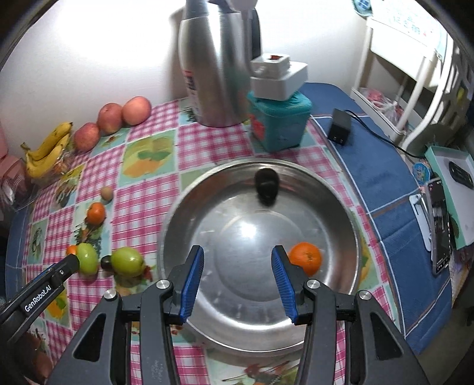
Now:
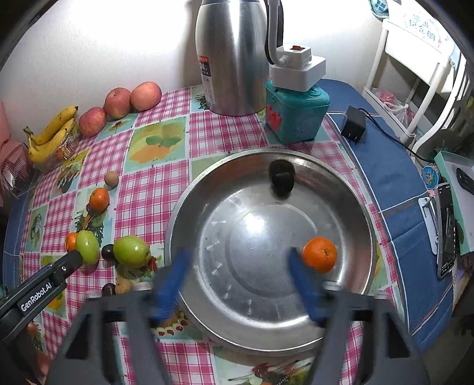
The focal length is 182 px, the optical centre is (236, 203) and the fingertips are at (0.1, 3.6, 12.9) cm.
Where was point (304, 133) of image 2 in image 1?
[288, 140]
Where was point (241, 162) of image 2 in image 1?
[227, 173]
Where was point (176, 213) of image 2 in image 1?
[167, 224]
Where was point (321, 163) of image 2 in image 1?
[304, 170]
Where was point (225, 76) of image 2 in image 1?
[210, 88]
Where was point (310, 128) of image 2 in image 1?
[293, 135]
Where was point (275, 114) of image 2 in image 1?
[258, 124]
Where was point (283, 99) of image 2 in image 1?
[264, 110]
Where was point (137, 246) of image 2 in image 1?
[132, 256]
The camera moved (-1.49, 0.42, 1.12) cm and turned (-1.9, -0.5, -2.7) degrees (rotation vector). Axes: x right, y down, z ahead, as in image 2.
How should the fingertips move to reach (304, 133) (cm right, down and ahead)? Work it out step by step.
Match in image 1: (288, 140)
Lens distortion: too large to triangulate
Estimated depth ≈ 24.8 cm
Right of the camera ≈ 10.3 cm
Down from the camera ≈ -10.7 cm
Offset = (right, down, depth) - fingertips = (10.3, -10.7, 24.8) - (0.1, 3.6, 12.9) = (10.2, -14.3, 11.9) cm
Would closing now pinch that exact spot? no
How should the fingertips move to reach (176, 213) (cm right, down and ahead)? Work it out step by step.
Match in image 1: (167, 224)
Lens distortion: small
Without the rotation = (167, 224) rotated by (1.9, 0.5, 2.7) degrees = (168, 215)
Shift in x = 168 - 176 = -8 px, too small to triangulate
Estimated depth ≈ 19.0 cm
Right of the camera ≈ -6.5 cm
Down from the camera ≈ 1.0 cm
Offset = (right, down, depth) - fingertips = (-6.5, 1.0, 19.0) - (0.1, 3.6, 12.9) = (-6.6, -2.6, 6.1) cm
Would closing now pinch that exact spot? no
